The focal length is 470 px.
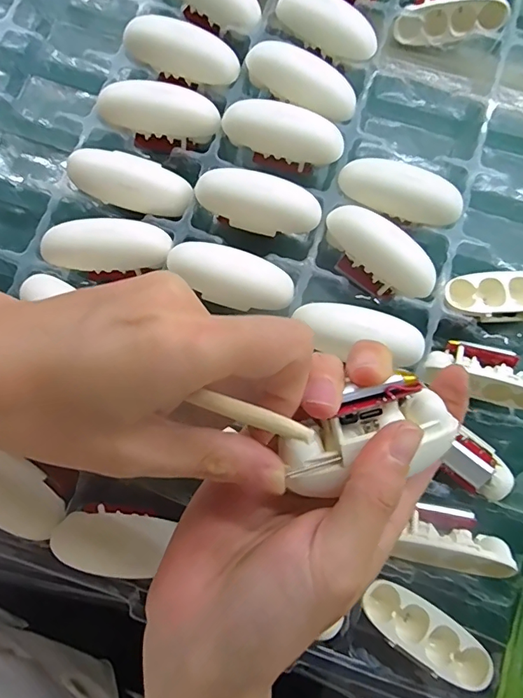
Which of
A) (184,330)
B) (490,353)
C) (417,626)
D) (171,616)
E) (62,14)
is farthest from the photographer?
(62,14)

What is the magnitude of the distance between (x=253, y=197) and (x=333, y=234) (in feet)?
0.158

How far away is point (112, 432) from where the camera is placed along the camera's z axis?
138 millimetres

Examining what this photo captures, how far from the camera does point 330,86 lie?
0.267m

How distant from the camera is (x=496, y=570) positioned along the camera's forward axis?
0.737 feet

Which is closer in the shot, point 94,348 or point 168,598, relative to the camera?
point 94,348

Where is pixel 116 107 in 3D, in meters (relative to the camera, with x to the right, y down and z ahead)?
(-0.080, -0.133, 0.257)

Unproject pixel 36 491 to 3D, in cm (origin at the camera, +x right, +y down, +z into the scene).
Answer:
(-11.0, 7.0, 22.9)

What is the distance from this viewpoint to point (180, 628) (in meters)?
0.155

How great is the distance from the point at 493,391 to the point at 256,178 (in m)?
0.167

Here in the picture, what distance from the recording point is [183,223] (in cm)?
25.3

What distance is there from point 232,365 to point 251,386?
0.010 m

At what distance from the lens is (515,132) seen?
0.955 feet

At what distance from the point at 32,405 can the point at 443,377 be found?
0.456 ft

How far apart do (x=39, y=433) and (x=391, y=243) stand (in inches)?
7.54

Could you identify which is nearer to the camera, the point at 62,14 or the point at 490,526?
the point at 490,526

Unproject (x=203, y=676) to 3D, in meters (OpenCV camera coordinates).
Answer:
(-0.018, 0.104, 0.148)

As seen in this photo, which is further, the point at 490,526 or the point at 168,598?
the point at 490,526

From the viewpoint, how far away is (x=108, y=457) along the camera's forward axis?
0.140 metres

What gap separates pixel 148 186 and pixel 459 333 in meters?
0.184

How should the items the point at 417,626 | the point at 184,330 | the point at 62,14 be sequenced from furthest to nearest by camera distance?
the point at 62,14 → the point at 417,626 → the point at 184,330

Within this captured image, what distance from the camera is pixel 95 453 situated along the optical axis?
0.457 ft

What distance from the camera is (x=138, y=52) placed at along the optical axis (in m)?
0.270
